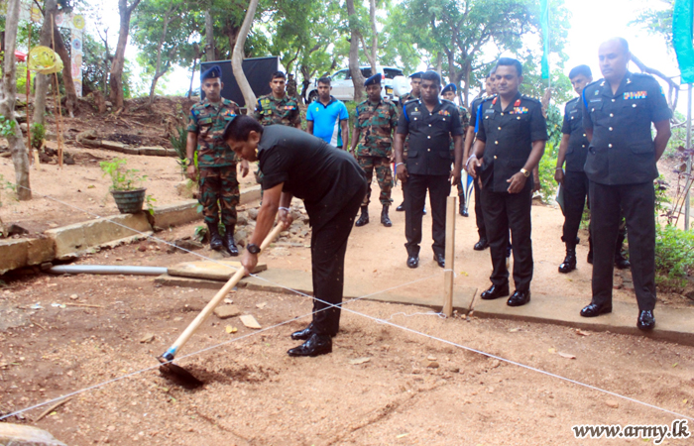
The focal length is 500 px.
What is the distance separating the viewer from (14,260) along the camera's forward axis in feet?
14.0

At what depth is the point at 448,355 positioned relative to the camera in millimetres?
3117

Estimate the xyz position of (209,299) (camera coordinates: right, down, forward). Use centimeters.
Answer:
(-111, 62, 405)

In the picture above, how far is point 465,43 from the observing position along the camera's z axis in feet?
79.2

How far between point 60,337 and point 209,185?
2.30 m

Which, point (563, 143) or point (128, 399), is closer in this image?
point (128, 399)

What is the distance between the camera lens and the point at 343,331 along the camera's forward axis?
11.6ft

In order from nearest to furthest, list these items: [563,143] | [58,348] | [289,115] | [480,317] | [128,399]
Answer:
[128,399]
[58,348]
[480,317]
[563,143]
[289,115]

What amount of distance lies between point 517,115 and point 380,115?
2777mm

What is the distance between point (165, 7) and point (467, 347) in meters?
20.0

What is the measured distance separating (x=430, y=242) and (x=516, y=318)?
2354 mm

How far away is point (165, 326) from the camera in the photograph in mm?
3527

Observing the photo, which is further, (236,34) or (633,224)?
(236,34)

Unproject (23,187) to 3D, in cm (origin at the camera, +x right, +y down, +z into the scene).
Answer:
(-389, -42, 600)

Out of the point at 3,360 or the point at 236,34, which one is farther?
the point at 236,34

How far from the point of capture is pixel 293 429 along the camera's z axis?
92.4 inches

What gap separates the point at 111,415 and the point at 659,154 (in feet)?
11.6

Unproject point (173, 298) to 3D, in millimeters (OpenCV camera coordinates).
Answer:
(-1411, 619, 4070)

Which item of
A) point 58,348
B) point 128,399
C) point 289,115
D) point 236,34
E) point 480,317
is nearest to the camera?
point 128,399

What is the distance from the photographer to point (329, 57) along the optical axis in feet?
99.9

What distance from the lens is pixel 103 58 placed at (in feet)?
61.0

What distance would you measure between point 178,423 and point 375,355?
126 cm

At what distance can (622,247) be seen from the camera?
16.5 ft
